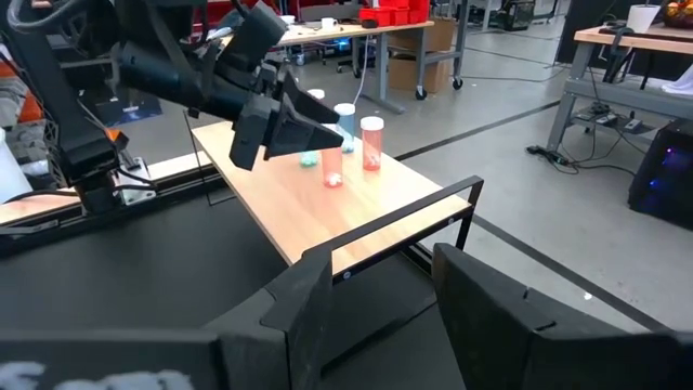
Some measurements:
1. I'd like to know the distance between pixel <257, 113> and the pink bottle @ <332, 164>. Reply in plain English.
As the crow flies, pixel <257, 113> to the pink bottle @ <332, 164> is 14.6 centimeters.
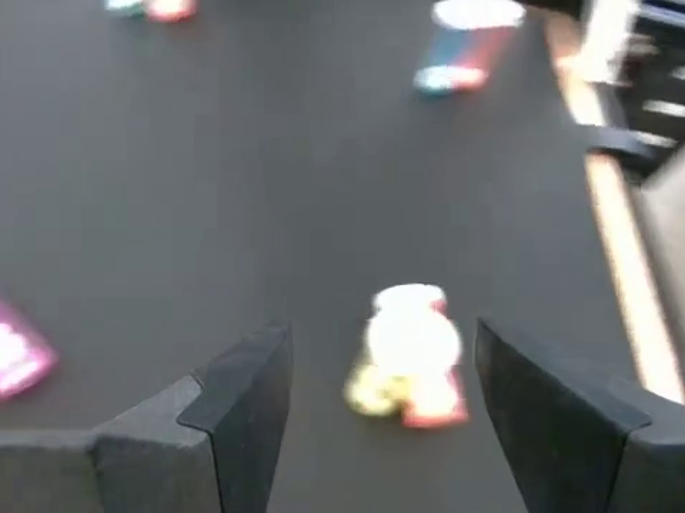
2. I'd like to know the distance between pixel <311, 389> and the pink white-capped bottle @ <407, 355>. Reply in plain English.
As the crow flies, pixel <311, 389> to the pink white-capped bottle @ <407, 355> is 6.8 centimeters.
